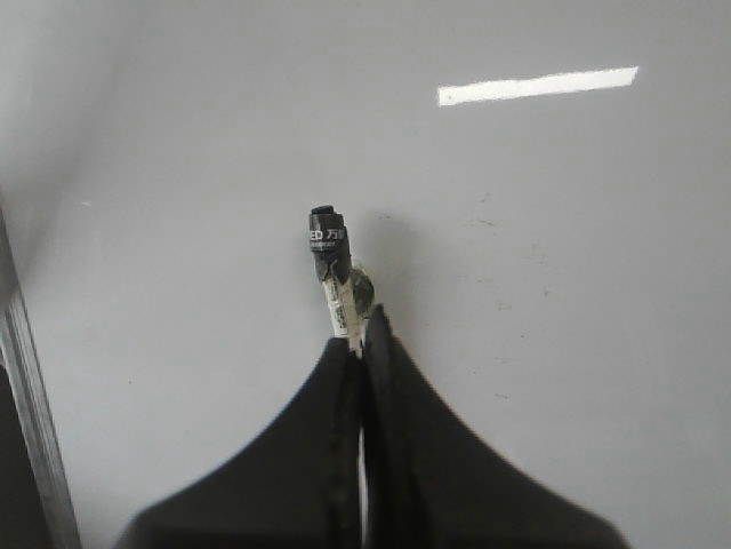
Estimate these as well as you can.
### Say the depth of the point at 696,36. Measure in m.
0.304

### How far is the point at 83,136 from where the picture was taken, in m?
0.342

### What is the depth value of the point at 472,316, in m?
0.343

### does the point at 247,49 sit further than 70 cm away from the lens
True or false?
False.

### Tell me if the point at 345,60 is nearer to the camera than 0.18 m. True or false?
False.

